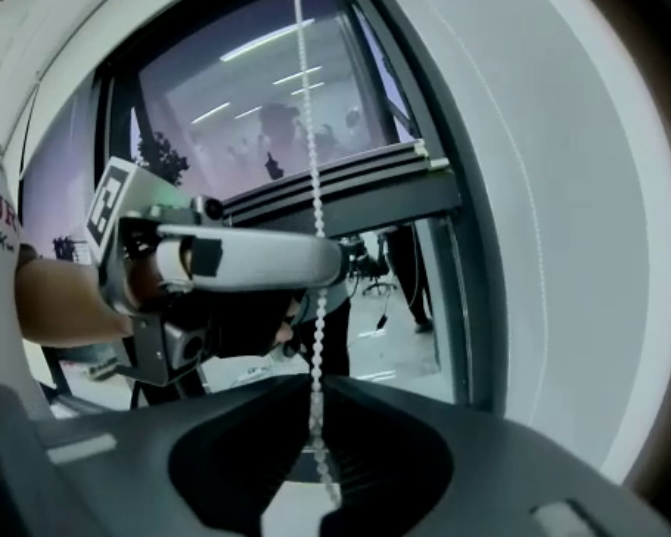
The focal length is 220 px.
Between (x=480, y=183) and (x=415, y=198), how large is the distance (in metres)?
0.11

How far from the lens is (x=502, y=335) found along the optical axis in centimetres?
33.5

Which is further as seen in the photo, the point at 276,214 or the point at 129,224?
the point at 276,214

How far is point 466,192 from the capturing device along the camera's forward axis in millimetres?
339

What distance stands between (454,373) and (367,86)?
802 millimetres

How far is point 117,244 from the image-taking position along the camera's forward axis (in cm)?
9.4

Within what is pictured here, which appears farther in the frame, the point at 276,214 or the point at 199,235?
the point at 276,214

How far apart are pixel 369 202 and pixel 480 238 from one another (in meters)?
0.20

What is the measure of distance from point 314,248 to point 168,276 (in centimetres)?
8.7

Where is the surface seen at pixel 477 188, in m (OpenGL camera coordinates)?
(0.231, 0.129, -0.321)

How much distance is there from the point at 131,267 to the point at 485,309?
1.590 feet

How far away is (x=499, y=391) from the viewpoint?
353 mm

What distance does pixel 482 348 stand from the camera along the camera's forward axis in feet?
1.30

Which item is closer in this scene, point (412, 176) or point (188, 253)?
point (188, 253)

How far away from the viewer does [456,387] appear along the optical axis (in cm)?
55.2

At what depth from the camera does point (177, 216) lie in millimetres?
113

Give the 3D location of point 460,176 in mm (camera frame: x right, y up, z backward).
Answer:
(215, 156, -341)

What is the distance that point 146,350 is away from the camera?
0.12 m

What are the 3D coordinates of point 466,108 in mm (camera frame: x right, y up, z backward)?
(213, 254, -285)

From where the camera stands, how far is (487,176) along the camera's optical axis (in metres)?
0.30

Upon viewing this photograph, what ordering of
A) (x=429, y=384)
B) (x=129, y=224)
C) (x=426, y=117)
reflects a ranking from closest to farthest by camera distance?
(x=129, y=224) → (x=426, y=117) → (x=429, y=384)

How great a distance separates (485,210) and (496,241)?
53mm

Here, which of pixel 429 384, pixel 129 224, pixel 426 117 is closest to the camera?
pixel 129 224
